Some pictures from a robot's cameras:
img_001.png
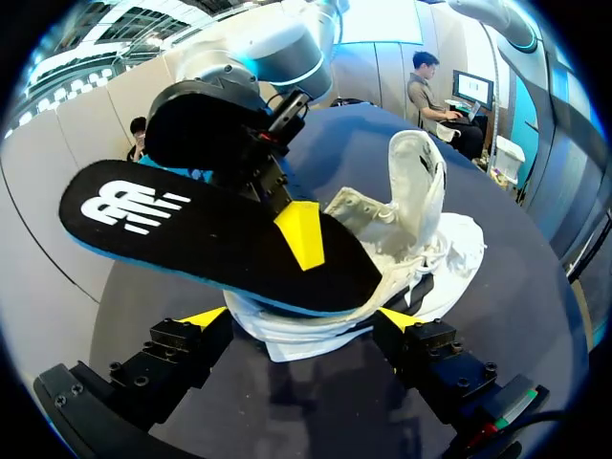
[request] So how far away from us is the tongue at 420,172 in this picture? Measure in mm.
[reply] 123 millimeters
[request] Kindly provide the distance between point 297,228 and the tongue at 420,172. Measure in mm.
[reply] 96 millimeters
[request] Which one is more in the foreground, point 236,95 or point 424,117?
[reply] point 236,95
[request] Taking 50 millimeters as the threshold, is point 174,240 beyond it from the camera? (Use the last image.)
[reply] yep
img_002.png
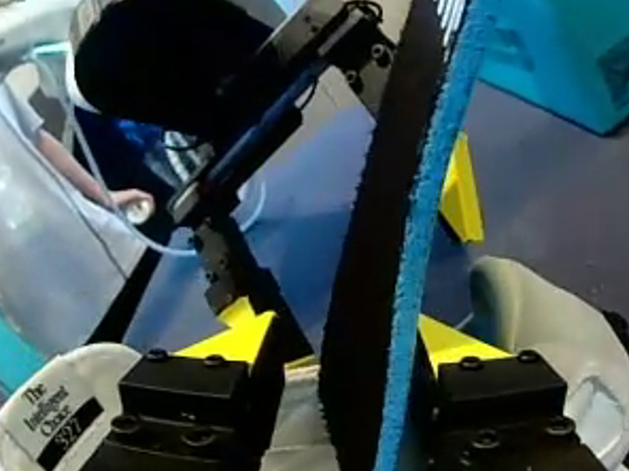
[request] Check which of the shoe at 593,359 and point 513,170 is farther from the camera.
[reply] point 513,170
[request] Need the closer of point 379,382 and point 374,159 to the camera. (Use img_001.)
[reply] point 379,382
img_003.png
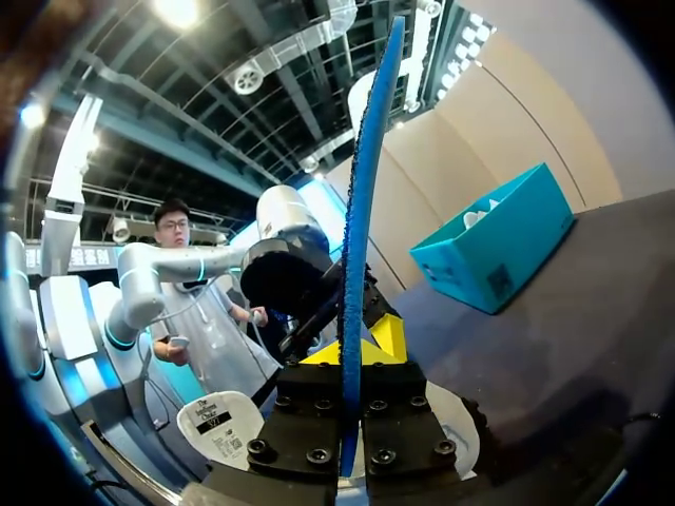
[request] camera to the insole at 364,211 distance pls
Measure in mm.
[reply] 68 millimeters
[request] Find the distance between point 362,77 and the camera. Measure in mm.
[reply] 3553 millimeters
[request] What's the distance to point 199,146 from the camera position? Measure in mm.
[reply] 3506 millimeters
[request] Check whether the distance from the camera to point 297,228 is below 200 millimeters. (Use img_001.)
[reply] yep
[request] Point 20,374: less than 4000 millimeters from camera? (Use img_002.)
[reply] yep
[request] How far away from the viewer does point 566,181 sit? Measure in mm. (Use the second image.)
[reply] 296 millimeters
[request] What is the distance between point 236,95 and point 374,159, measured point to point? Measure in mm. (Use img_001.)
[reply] 362 millimeters
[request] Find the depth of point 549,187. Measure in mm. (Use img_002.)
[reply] 305 millimeters
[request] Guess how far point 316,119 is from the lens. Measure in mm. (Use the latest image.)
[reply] 4730 millimeters
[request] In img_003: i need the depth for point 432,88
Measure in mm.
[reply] 4061 millimeters
